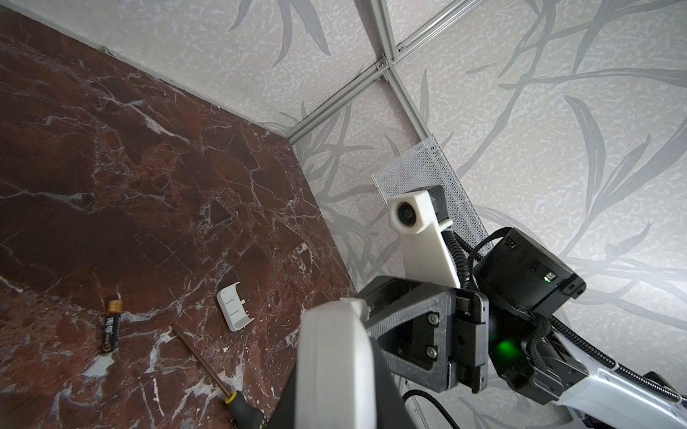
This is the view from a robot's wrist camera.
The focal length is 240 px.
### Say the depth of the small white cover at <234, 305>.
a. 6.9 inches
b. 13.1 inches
b

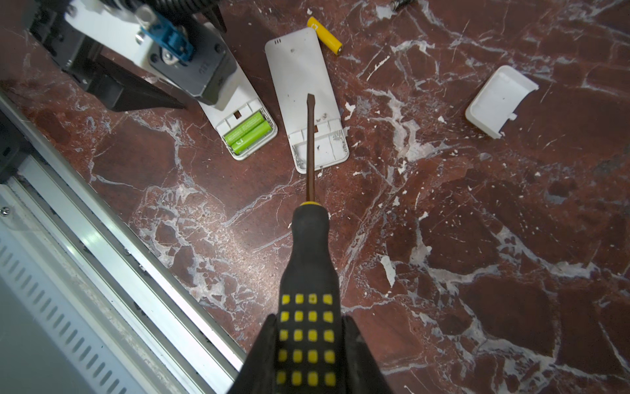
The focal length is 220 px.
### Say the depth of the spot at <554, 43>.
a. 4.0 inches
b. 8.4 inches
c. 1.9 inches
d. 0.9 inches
b

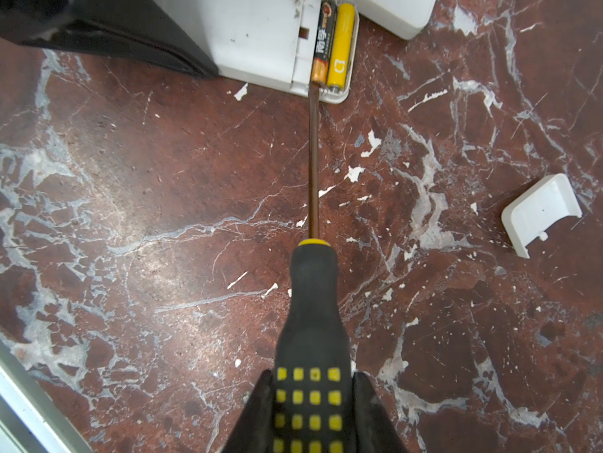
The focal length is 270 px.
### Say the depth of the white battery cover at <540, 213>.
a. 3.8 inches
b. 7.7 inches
b

